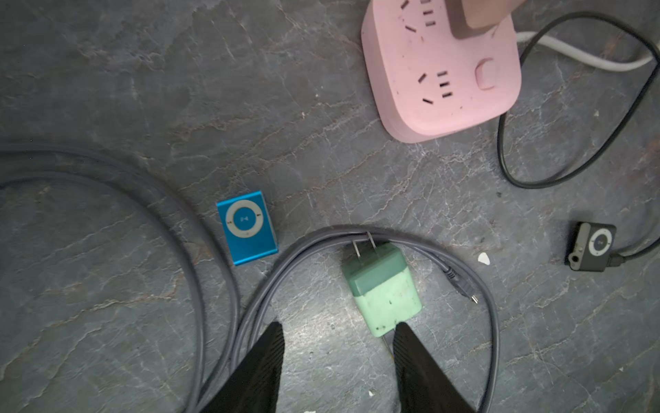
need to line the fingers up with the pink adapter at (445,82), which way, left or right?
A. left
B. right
B
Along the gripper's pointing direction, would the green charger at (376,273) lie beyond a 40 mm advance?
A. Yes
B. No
A
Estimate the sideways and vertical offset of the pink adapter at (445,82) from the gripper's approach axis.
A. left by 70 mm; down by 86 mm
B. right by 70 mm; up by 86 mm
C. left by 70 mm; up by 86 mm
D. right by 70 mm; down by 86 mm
B
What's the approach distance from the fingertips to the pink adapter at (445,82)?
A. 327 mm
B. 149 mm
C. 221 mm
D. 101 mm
D
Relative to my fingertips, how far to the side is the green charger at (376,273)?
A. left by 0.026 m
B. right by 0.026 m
B
